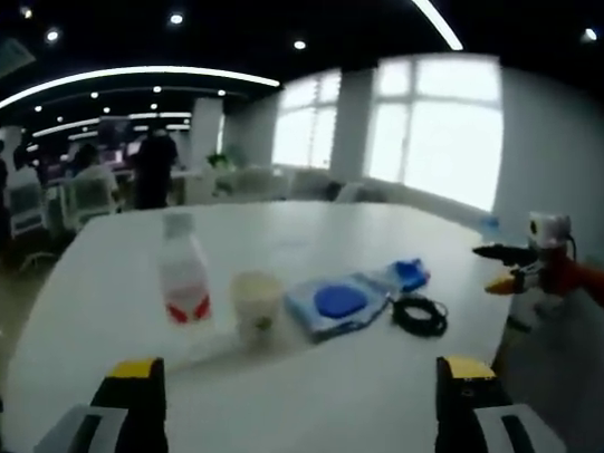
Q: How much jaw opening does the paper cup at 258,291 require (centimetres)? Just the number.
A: 5.3
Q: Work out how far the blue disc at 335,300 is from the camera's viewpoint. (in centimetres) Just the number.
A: 39.9
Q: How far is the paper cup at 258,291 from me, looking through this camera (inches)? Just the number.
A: 11.0
